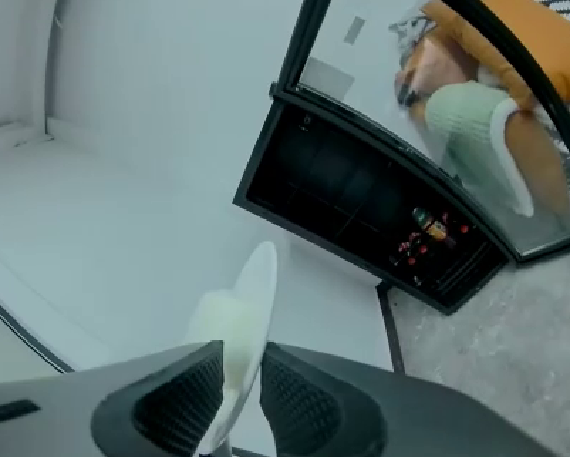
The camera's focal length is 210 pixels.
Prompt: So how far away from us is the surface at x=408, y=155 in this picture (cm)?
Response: 48.6 centimeters

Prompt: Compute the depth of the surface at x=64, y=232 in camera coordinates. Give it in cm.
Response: 57.4 centimeters

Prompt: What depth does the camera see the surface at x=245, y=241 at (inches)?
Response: 41.6 inches

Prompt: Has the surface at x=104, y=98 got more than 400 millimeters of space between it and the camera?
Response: Yes

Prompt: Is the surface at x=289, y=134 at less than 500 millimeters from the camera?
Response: No

